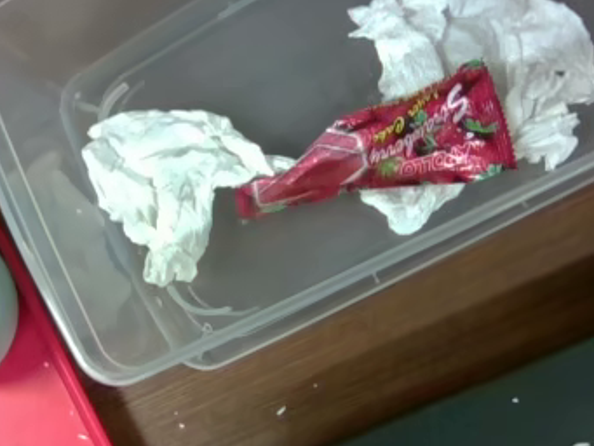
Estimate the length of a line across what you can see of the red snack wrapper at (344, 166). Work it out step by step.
True size ≈ 13.3 cm
Opposite edges: (239, 204), (502, 111)
Size in pixels = √((502 − 239)² + (204 − 111)²) = 279 px
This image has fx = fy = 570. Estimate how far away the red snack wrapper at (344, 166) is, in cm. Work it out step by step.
Distance = focal length × true size ÷ size in pixels = 570 × 13.3 ÷ 279 = 27.2 cm
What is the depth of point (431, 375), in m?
0.299
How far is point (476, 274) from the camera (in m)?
0.297
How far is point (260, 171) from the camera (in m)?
0.291
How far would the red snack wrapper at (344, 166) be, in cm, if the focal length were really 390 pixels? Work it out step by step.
Distance = focal length × true size ÷ size in pixels = 390 × 13.3 ÷ 279 = 18.6 cm
